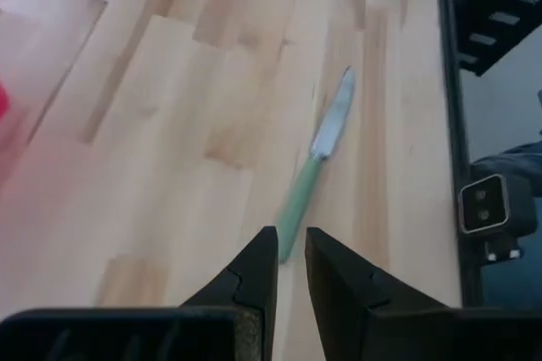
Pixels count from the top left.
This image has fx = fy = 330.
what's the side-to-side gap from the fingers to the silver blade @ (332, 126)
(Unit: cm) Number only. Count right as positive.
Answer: +5
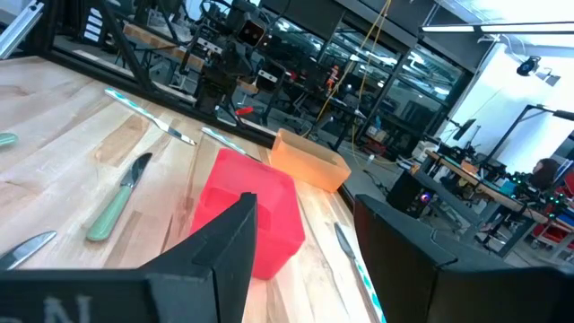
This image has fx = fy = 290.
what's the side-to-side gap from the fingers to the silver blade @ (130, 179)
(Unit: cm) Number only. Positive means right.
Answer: -21
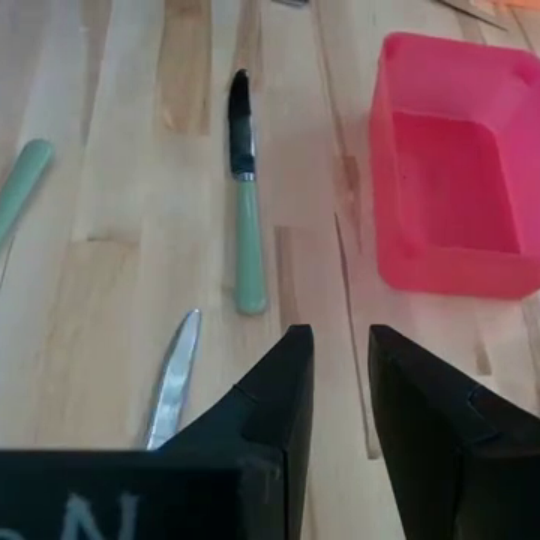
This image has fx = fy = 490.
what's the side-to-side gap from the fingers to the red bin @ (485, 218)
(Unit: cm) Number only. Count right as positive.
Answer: +12
